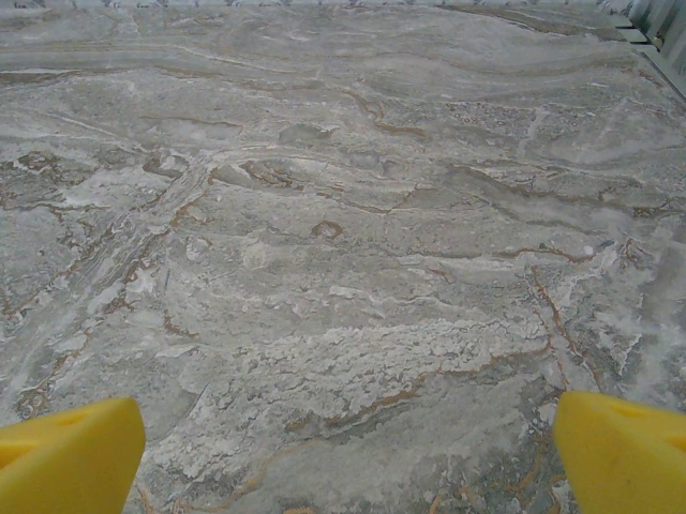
What's the depth to pixel 49,33? Answer in m. Tell me briefly.

0.327 metres from the camera.

Where along the depth axis is pixel 295,421, counting from the camera? Answer in m. Tell me briefly.

Approximately 0.148 metres.

Please determine whether pixel 306,498 is closer to the camera than pixel 85,276.

yes

Find the depth of pixel 531,301. Answer in m. Answer in a sentence.

I'd estimate 0.177 metres.

As seen in the photo, which lies farther from the camera: pixel 396,199 or pixel 458,23? Answer in a sentence.

Pixel 458,23 is more distant.

Give me the direct distance from pixel 458,23 to pixel 531,301. Answer in m. Tell me briefly.

Around 0.258 metres, point to point.

